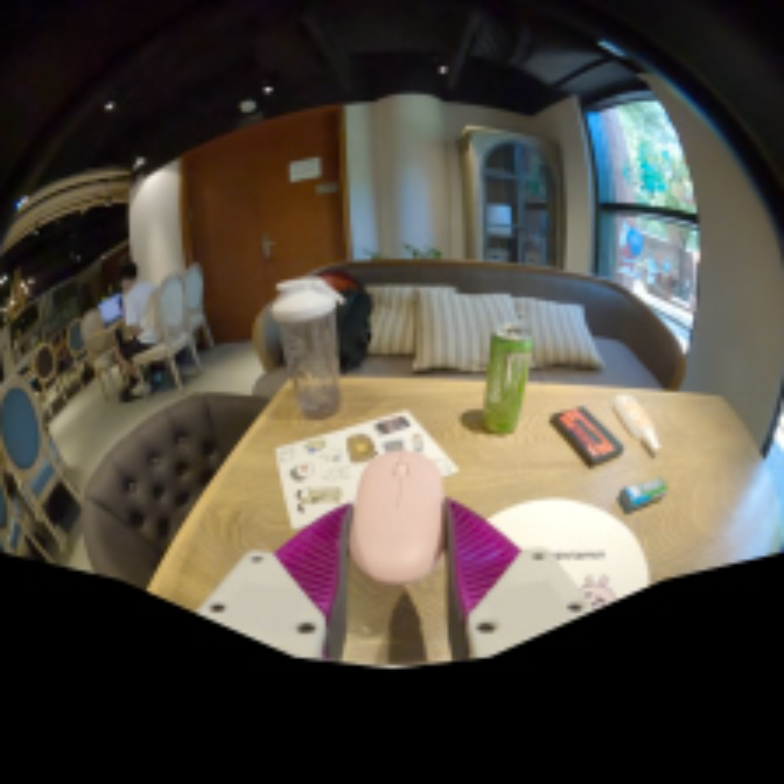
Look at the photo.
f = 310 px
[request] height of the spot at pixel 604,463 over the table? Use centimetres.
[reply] 0.0 centimeters.
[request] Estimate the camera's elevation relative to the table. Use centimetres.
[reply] 28.9 centimeters.
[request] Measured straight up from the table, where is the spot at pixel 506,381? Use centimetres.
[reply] 8.7 centimeters.
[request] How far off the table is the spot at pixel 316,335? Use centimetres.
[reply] 14.2 centimeters.
